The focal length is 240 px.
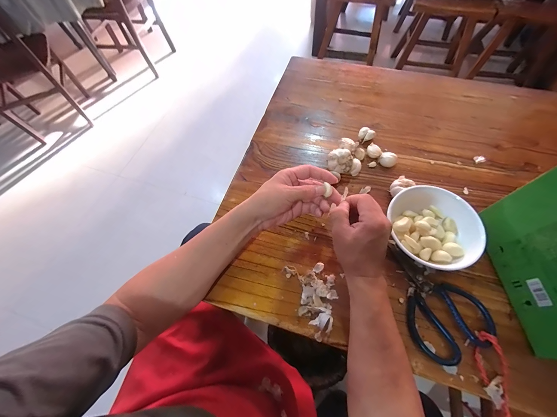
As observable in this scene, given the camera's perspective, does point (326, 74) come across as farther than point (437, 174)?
Yes

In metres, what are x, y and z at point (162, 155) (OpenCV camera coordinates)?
(-0.746, -0.343, 1.514)

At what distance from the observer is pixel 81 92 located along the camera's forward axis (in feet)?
5.902

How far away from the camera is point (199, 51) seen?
7.193 feet

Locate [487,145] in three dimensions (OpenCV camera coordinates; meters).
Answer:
(0.455, -0.137, 0.514)

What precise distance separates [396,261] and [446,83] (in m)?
0.518

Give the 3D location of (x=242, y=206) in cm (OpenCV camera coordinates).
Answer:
(-5.9, -0.4, 38.4)

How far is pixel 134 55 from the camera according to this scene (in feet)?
6.041

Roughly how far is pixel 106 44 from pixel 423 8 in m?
2.390

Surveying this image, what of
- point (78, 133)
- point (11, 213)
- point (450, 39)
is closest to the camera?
point (11, 213)

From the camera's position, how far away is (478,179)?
0.474m

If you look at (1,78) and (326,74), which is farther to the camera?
(1,78)

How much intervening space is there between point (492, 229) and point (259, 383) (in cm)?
53.4

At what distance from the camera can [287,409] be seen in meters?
0.477

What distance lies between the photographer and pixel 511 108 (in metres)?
0.561

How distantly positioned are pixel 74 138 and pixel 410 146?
2030 millimetres

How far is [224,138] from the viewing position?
163.4 centimetres

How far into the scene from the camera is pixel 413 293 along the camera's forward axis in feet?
1.249

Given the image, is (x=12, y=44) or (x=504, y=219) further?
(x=12, y=44)

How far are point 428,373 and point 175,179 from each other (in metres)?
1.526

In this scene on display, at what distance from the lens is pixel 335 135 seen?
0.552 meters

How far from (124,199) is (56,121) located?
0.977m

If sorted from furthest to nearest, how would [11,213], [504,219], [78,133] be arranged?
[78,133]
[11,213]
[504,219]
